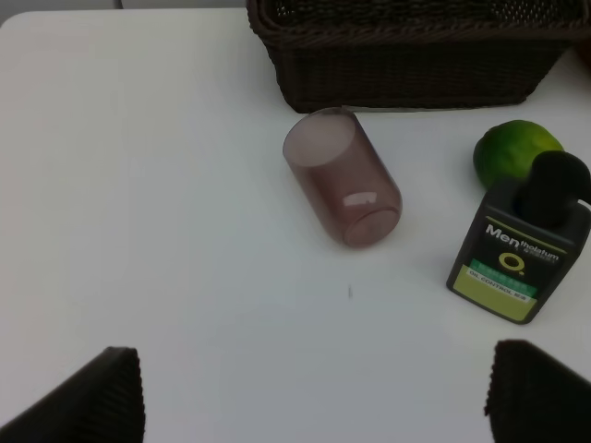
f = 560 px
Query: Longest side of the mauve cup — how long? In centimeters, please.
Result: 11.3 centimetres
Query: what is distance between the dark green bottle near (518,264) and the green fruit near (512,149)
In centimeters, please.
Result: 12.6 centimetres
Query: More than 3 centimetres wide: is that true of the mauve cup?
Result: Yep
